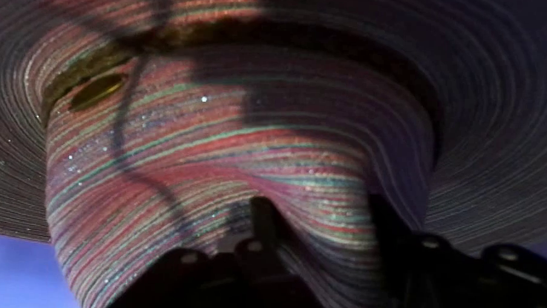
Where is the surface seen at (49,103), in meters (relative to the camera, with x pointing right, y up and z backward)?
(-0.090, 0.020, -0.173)

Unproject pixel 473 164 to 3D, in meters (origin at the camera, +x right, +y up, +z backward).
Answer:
(0.094, -0.005, -0.220)

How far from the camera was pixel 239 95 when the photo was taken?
14.4cm

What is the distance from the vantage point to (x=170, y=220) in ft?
0.49

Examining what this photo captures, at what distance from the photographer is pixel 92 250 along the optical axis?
15.5cm

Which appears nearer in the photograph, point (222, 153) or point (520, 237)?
point (222, 153)

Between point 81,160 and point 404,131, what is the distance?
11.8 centimetres

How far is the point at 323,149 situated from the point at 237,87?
0.03m

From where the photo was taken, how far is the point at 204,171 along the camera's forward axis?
14.8cm

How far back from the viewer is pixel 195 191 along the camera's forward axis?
150 millimetres

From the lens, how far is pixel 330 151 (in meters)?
0.14

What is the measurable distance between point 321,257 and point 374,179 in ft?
0.11

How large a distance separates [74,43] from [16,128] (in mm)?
65

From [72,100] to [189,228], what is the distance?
6.6 cm

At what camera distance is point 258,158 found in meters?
0.14

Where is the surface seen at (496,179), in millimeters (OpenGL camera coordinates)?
(108, -13, -226)

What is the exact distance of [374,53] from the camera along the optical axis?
158 mm

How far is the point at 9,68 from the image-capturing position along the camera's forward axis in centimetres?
16.1

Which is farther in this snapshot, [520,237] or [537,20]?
[520,237]

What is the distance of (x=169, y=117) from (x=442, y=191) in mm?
153

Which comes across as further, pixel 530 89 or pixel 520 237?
pixel 520 237
